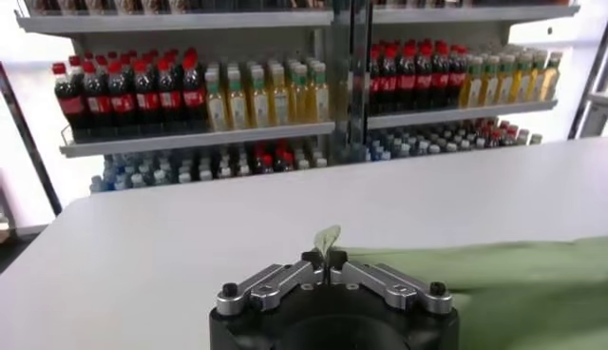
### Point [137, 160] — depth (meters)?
~1.20 m

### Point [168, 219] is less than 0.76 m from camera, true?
yes

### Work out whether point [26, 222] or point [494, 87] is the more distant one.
point [26, 222]

